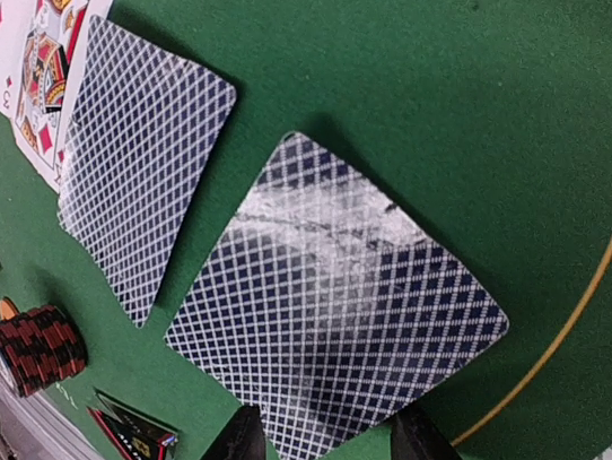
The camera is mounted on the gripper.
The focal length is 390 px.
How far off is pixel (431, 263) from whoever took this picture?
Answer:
7.6 cm
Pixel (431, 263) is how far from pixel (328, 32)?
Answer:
5.3 cm
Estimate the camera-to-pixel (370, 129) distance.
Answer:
7.5 cm
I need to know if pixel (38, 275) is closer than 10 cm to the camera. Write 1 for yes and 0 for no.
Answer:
0
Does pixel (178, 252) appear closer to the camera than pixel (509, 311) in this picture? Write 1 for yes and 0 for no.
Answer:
0
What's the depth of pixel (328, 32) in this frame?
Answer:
7.2 cm
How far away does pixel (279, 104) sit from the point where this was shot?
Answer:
8.2 cm
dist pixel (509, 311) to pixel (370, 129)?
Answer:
4.8 cm
